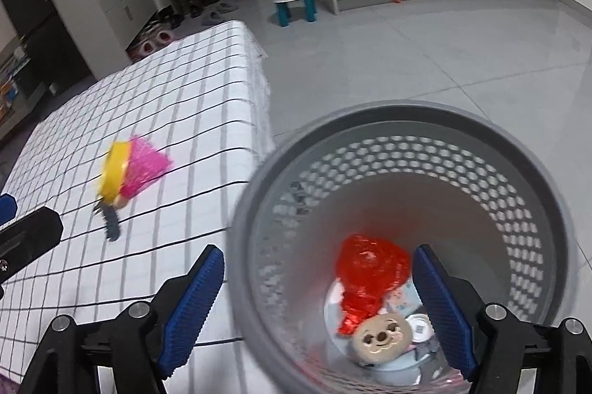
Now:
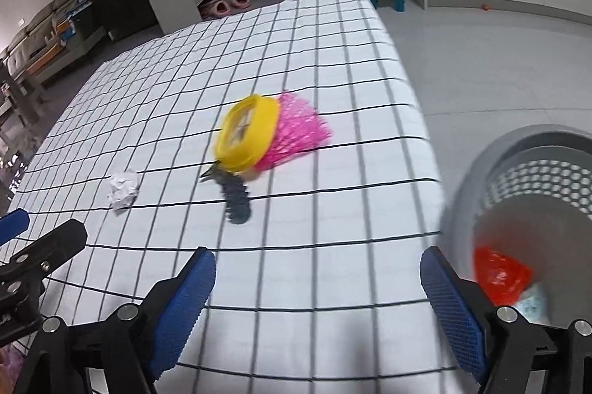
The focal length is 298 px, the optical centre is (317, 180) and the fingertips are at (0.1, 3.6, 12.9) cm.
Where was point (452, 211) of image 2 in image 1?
[236, 206]
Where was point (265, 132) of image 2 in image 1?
[118, 172]
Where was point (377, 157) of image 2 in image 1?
[203, 171]
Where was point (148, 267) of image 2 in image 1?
[64, 284]
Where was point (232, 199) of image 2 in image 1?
[109, 224]
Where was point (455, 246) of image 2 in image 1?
[236, 239]
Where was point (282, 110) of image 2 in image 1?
[134, 151]
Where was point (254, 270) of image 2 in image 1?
[120, 272]
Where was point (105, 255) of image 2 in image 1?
[41, 282]
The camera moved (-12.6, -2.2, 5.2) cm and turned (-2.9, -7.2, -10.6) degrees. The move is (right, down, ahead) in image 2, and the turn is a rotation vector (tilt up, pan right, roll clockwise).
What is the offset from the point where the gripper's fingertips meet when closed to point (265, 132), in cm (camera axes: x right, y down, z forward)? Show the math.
Same point in image 1: (118, 172)
Lens distortion: too large to triangulate
Depth: about 23.4 cm
Right of the camera = (x - centre x) * depth / focal length = (265 - 317) * 23.4 / 298 = -4.1 cm
Down from the camera = (y - centre y) * depth / focal length = (132 - 180) * 23.4 / 298 = -3.8 cm
From the fingertips = (right, down, depth) - fingertips = (-4.1, -3.8, 23.4) - (0.1, 3.6, 12.9) = (-4.2, -7.4, 10.5) cm
Between the fingers? no
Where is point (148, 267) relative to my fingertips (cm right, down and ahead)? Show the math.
Same point in image 1: (64, 284)
Lens distortion: too large to triangulate
Depth: about 21.9 cm
Right of the camera: about -14.6 cm
Down from the camera: about 7.6 cm
From the fingertips = (right, down, depth) - fingertips = (-14.6, 7.6, 21.9) - (0.1, 3.6, 12.9) = (-14.7, 4.0, 9.0) cm
Between the fingers? no
